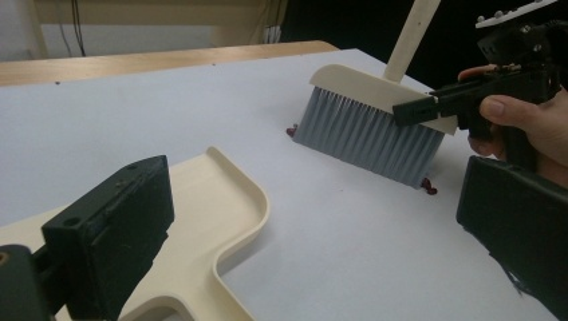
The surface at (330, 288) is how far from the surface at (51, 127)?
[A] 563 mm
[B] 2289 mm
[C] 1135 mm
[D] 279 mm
[D] 279 mm
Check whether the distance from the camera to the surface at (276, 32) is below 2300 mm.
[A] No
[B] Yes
[B] Yes
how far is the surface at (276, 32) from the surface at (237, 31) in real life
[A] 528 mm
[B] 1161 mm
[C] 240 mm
[C] 240 mm
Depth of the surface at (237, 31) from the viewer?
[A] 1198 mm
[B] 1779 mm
[B] 1779 mm
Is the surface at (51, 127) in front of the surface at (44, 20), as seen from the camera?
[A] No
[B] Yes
[B] Yes
